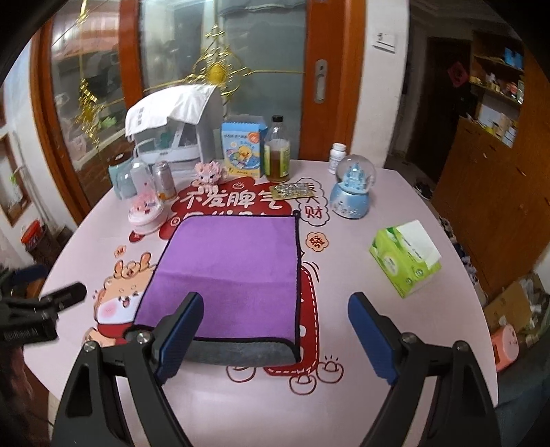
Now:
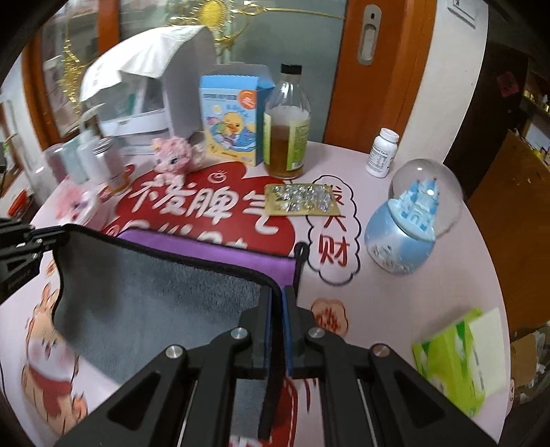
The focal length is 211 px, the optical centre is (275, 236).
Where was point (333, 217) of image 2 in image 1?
[311, 197]
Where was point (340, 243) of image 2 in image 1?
[317, 209]
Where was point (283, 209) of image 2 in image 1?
[282, 196]
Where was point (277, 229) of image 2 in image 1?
[281, 206]
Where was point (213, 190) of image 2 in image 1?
[238, 192]
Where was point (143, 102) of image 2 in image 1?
[180, 139]
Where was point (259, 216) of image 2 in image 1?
[269, 201]
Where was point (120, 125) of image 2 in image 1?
[160, 155]
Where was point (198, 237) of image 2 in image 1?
[239, 214]
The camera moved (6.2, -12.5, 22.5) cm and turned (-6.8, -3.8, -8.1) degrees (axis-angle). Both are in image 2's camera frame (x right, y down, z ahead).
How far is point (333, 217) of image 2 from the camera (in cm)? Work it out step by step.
Same point in image 1: (311, 197)
Lens distortion: small
With the camera's turn undone = (311, 197) rotated by (6.8, 3.8, 8.1) degrees = (334, 176)
Parallax in y = 176 - 217 = -41 px
Pixels from centre = 176 - 236 = -60 px
Depth = (focal length * move down - pixels from centre * move ahead) / parallax = (211 * (-12.5) - (-60) * 22.5) / (-41) = (-2637.5 - (-1350)) / (-41) = -1287.5 / (-41) = 31.4 cm
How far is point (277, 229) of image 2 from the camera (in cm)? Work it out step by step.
Same point in image 1: (281, 206)
Lens distortion: small
With the camera's turn undone = (281, 206) rotated by (6.8, 3.8, 8.1) degrees = (301, 182)
Parallax in y = 182 - 229 = -47 px
Pixels from centre = 182 - 236 = -54 px
Depth = (focal length * move down - pixels from centre * move ahead) / parallax = (211 * (-12.5) - (-54) * 22.5) / (-47) = (-2637.5 - (-1215)) / (-47) = -1422.5 / (-47) = 30.3 cm
